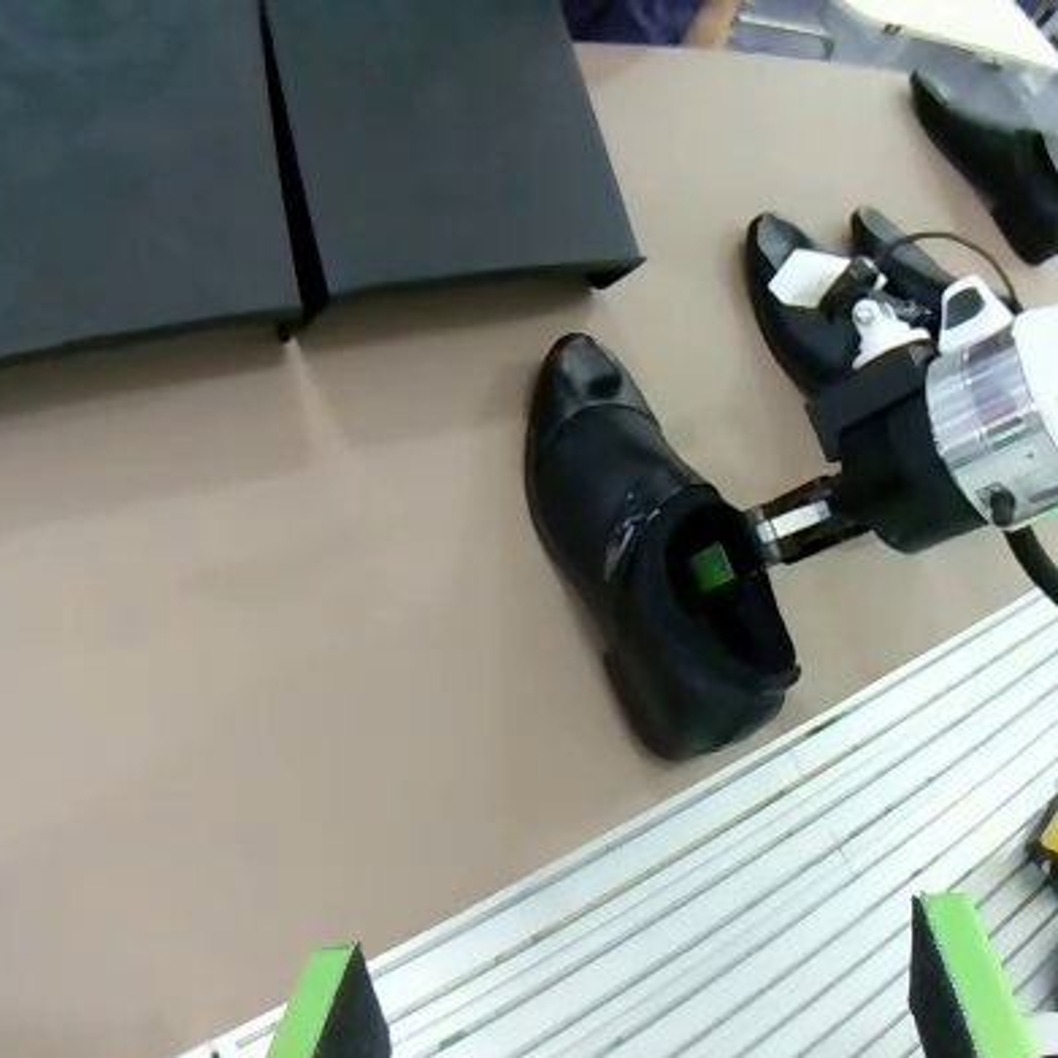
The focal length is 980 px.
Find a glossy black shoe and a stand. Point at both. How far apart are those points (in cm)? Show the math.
Glossy black shoe: pixel (645, 566), depth ≈ 50.7 cm
Stand: pixel (250, 163), depth ≈ 46.1 cm
Difference in the image plane ≈ 31.1 cm
Depth difference = 50.7 - 46.1 = 4.6 cm
Total distance = √(difference in the image plane² + depth difference²) = √(31.1² + 4.6²) = 31.4 cm
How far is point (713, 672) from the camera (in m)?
0.502
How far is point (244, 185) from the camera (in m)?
0.459
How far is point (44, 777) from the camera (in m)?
0.407
